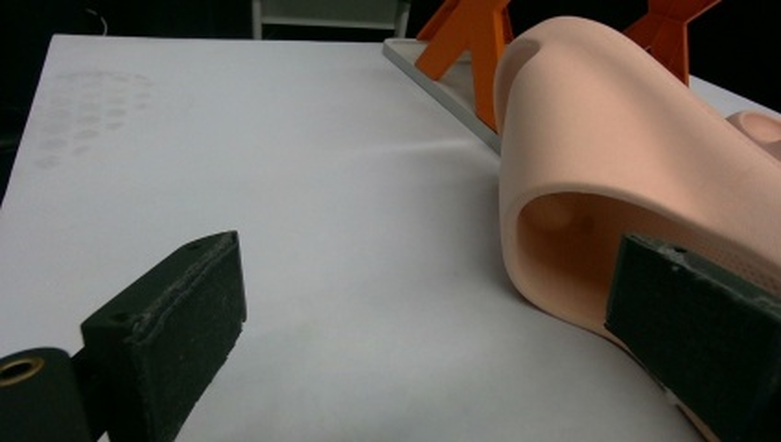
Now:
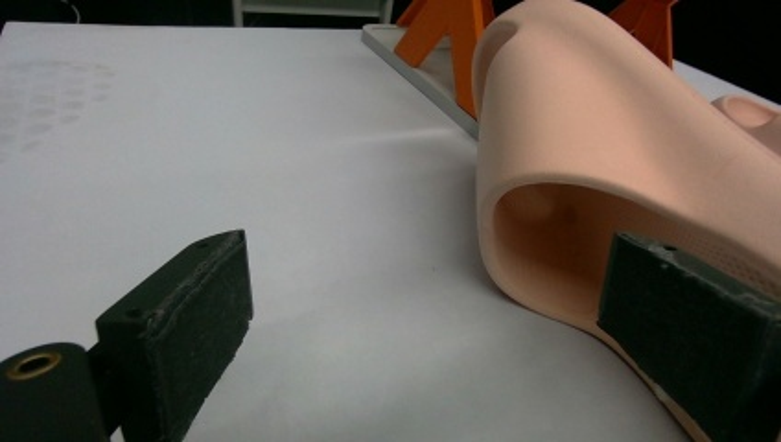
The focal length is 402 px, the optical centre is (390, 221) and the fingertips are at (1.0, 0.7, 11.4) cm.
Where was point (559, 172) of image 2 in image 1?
[580, 182]
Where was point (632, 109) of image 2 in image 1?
[650, 125]
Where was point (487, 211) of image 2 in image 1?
[511, 218]
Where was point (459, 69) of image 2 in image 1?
[479, 82]
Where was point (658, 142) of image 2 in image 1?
[675, 157]
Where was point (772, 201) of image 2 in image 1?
out of view
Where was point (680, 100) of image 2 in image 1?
[695, 115]
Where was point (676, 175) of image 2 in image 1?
[693, 186]
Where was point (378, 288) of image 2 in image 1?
[399, 291]
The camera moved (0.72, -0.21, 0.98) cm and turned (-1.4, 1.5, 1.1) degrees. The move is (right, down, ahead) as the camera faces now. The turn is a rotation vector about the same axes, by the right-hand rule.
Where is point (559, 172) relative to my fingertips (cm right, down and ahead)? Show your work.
In image 1: (580, 182)
Lens distortion: small
Corrected for the turn = (580, 182) rotated by (1.4, -1.5, -1.1) degrees = (567, 169)
Shift in x = 567 - 559 = 8 px, too small to triangulate
Depth by eye ≈ 13.3 cm
Right of the camera = (x - centre x) · depth / focal length = (559 - 390) · 13.3 / 402 = 5.6 cm
Down from the camera = (y - centre y) · depth / focal length = (172 - 221) · 13.3 / 402 = -1.6 cm
From the fingertips = (right, down, depth) - fingertips = (5.6, -1.6, 13.3) - (1.0, 0.7, 11.4) = (4.6, -2.3, 1.9) cm
Between the fingers? no
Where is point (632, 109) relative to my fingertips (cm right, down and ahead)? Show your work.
In image 1: (650, 125)
Lens distortion: small
Corrected for the turn = (650, 125) rotated by (1.4, -1.5, -1.1) degrees = (635, 111)
Shift in x = 635 - 632 = 3 px, too small to triangulate
Depth by eye ≈ 14.9 cm
Right of the camera = (x - centre x) · depth / focal length = (632 - 390) · 14.9 / 402 = 9.0 cm
Down from the camera = (y - centre y) · depth / focal length = (109 - 221) · 14.9 / 402 = -4.2 cm
From the fingertips = (right, down, depth) - fingertips = (9.0, -4.2, 14.9) - (1.0, 0.7, 11.4) = (8.0, -4.9, 3.5) cm
Between the fingers? no
